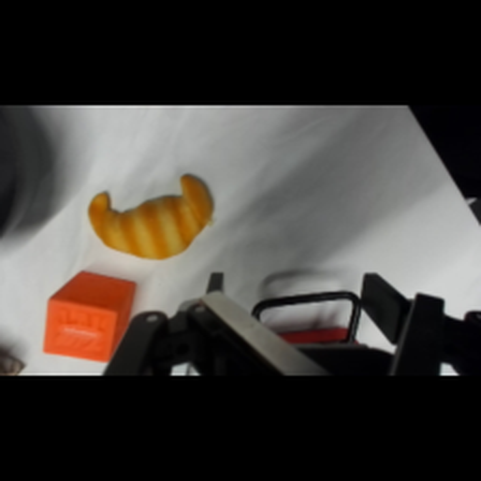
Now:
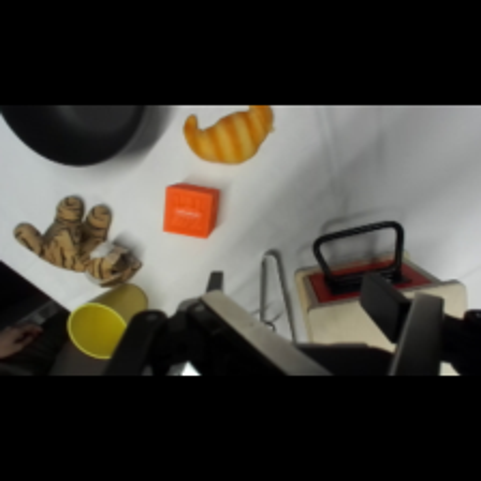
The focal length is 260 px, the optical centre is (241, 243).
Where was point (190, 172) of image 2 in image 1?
[96, 261]
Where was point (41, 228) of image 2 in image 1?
out of view
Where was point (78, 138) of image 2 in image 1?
out of view
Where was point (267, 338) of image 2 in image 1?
on the gripper
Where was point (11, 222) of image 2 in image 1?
out of view
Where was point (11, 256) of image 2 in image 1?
out of view
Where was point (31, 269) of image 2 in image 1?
out of view
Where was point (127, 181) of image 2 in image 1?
[1, 263]
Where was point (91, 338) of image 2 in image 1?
out of view
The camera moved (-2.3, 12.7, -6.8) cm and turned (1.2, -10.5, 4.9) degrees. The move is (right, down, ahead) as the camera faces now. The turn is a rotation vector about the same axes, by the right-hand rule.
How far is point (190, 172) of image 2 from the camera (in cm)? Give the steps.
Same point in image 1: (96, 261)
Lens distortion: small
With the camera's turn undone = (96, 261) rotated by (-1.2, 10.5, -4.9) degrees = (155, 274)
Parallax in y = 274 - 172 = 102 px
Pixels from centre = 274 - 243 = 31 px
Depth = (focal length * move down - pixels from centre * move ahead) / parallax = (260 * 12.7 - 31 * (-6.8)) / 102 = (3302 - (-210.8)) / 102 = 3512.8 / 102 = 34.4 cm
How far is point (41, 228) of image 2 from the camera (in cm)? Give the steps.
Same point in image 1: out of view, so can't triangulate
Depth ~ 37.7 cm
